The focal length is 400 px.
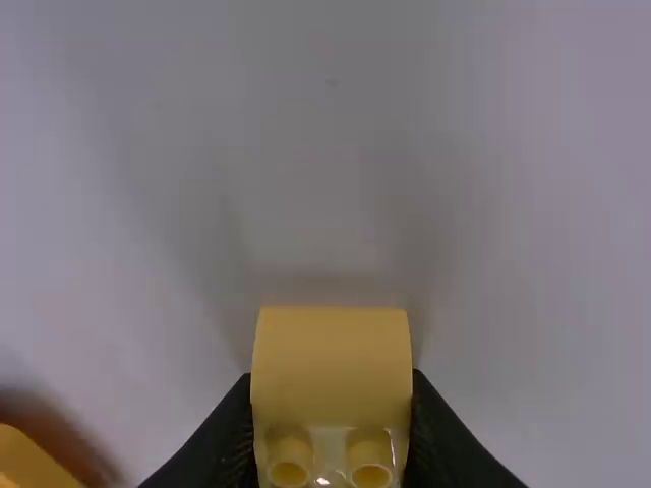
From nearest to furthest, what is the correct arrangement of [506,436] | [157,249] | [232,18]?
[232,18], [157,249], [506,436]

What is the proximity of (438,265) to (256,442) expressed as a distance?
2.05 inches

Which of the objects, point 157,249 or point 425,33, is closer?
point 425,33

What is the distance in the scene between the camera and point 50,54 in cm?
6.6

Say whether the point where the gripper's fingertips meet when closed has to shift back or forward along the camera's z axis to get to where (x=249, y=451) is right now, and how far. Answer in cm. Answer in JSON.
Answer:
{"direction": "back", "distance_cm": 1.8}

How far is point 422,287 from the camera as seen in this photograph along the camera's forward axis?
0.283 ft

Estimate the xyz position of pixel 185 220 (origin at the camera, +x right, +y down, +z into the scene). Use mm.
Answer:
(-28, -6, 80)

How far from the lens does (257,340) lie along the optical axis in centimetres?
8.4

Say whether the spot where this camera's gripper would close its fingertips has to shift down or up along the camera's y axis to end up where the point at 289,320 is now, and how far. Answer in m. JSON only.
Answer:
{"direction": "up", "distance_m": 0.019}

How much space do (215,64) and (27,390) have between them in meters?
0.101

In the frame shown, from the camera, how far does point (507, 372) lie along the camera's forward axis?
0.098 meters

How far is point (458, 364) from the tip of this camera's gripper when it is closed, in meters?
0.032

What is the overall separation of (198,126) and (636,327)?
0.104 m

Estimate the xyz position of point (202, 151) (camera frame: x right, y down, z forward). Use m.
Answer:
(-0.023, -0.018, 0.073)

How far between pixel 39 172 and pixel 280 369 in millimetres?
60

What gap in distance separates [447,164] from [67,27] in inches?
2.66

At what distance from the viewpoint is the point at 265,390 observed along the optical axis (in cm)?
7.9

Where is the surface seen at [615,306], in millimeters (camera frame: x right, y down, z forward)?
(64, 13, 88)

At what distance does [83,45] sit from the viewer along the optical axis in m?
0.065

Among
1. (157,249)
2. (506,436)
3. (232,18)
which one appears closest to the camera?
(232,18)

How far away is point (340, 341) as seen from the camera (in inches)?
3.25

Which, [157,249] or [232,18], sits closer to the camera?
[232,18]

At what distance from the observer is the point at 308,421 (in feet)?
0.258

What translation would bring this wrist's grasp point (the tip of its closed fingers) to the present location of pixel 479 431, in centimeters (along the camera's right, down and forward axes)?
(4.1, 1.6, 1.4)

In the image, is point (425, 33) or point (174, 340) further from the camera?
point (174, 340)

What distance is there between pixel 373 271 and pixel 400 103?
0.034 m

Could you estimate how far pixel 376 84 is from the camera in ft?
0.219
